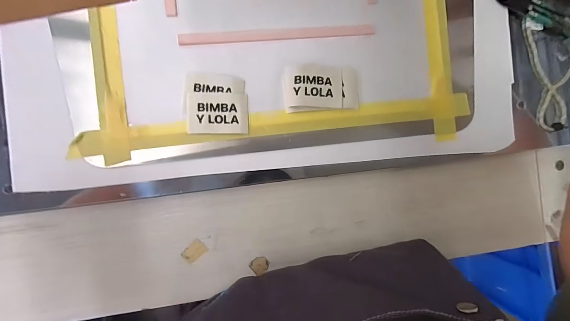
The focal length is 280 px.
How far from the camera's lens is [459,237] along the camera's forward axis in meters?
0.320

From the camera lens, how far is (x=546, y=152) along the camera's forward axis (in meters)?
0.330

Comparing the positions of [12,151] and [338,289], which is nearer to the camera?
[338,289]

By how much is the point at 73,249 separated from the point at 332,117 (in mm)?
295

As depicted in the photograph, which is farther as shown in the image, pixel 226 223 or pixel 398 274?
pixel 226 223

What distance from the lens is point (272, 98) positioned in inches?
11.06

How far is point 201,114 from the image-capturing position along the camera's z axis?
0.874ft

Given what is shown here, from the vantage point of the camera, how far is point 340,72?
278mm

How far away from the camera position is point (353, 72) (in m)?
0.281

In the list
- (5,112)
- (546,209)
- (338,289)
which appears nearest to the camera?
(338,289)

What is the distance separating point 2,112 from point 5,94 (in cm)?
1.7

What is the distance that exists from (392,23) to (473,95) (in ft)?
0.384

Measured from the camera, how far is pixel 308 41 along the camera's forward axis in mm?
285

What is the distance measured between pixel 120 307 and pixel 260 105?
24.7cm

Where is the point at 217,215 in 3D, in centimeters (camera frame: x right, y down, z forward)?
(-7.2, 5.9, 29.5)

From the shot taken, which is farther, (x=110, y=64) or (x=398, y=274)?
(x=110, y=64)

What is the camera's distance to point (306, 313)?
0.596ft

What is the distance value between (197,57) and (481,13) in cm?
30.7

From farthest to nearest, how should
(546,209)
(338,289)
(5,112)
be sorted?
1. (546,209)
2. (5,112)
3. (338,289)

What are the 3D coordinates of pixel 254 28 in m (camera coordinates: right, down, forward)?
(-0.030, -0.133, 0.279)

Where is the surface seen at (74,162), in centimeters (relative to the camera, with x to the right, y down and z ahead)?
(-19.8, 0.1, 26.0)

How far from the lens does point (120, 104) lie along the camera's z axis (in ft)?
0.860

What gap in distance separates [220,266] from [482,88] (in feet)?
1.114
